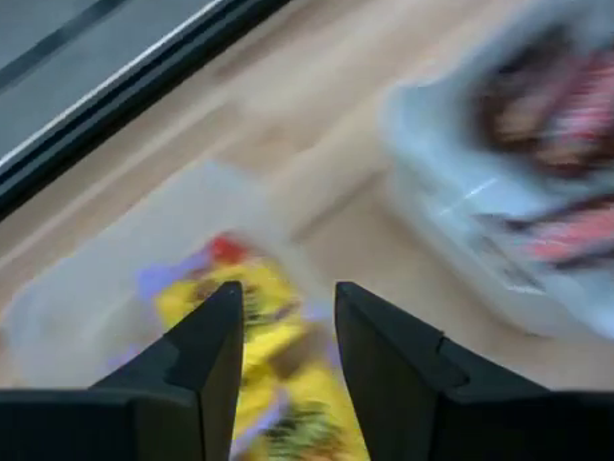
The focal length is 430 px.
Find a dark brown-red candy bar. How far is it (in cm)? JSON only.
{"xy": [601, 229], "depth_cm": 20.5}
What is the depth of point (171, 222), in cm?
26.9
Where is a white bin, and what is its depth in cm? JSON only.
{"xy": [79, 325], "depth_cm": 25.8}
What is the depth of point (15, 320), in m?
0.27
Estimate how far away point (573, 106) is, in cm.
22.7
